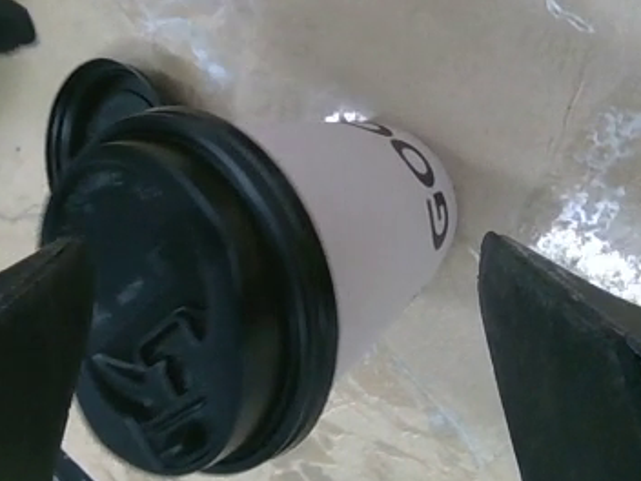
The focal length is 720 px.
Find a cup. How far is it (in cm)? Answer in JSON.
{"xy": [261, 252], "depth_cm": 14.9}
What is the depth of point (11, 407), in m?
0.107
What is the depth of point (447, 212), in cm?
23.6
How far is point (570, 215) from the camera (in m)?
0.227
